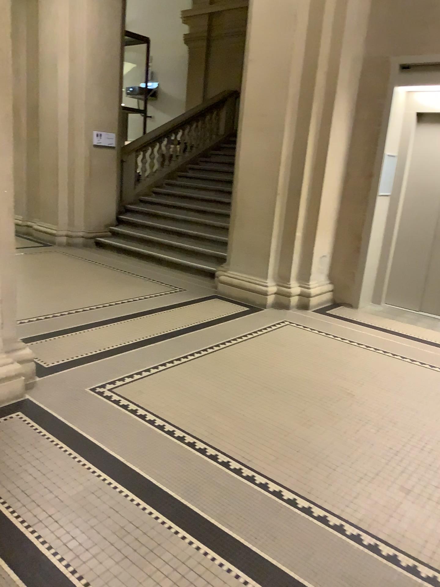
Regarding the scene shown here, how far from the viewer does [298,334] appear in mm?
4531

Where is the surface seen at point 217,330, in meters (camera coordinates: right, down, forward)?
(-0.01, 0.40, 4.48)

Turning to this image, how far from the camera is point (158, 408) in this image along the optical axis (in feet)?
9.87

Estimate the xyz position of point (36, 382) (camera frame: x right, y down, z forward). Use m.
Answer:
(-1.18, 0.62, 3.14)

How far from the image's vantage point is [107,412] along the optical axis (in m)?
2.89

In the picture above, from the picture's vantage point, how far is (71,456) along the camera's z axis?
2.44m

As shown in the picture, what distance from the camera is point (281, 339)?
14.4 ft

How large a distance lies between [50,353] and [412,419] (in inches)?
101

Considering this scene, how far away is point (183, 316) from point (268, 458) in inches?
92.3

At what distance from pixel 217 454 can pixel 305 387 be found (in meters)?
1.08

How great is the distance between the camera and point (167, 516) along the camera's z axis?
210 centimetres

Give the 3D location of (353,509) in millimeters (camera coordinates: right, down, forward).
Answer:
(616, 1021, 2244)

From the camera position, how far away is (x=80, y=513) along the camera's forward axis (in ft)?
6.81

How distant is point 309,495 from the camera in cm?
232

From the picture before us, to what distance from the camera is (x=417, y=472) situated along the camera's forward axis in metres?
2.58

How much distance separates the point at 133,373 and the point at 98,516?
1443 mm

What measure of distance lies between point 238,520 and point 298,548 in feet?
0.90

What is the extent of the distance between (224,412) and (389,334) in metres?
2.39
